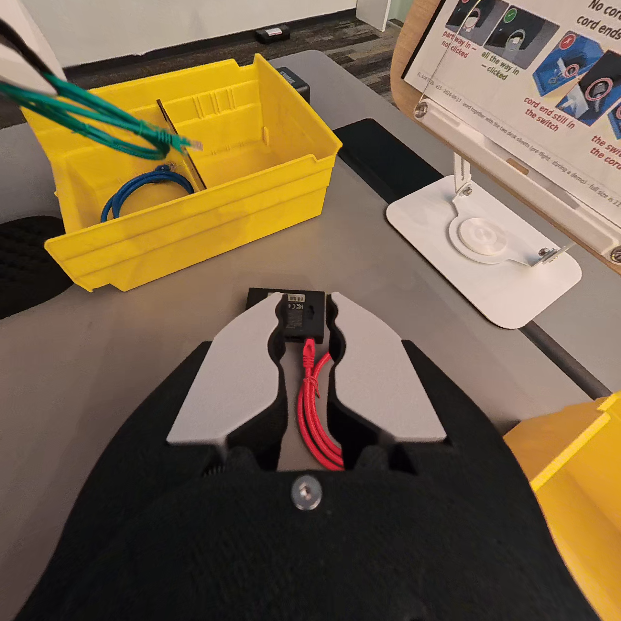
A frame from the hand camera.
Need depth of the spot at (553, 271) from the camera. Its depth is about 33.2 cm.
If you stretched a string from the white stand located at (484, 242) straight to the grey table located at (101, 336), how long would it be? The distance is about 46.9 cm.
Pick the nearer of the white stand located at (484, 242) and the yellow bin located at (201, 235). That's the yellow bin.
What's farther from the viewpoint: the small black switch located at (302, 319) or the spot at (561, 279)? The spot at (561, 279) is further.
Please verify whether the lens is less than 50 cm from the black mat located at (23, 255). yes
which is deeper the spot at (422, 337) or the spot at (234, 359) The more distant is the spot at (422, 337).
